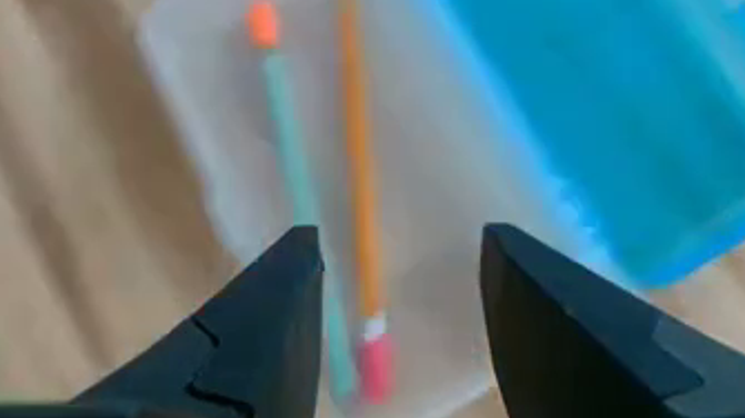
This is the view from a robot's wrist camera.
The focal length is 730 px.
Input: Is pulling the orange pencil at column 376, row 352 to the right in the photo a way to move it away from the teal pencil at column 263, row 18?
Output: yes
Input: If the teal pencil at column 263, row 18 stays put and the orange pencil at column 376, row 352 is nudged so they touch, which way is the orange pencil at column 376, row 352 nudged, left or right, as the camera sees it?
Output: left
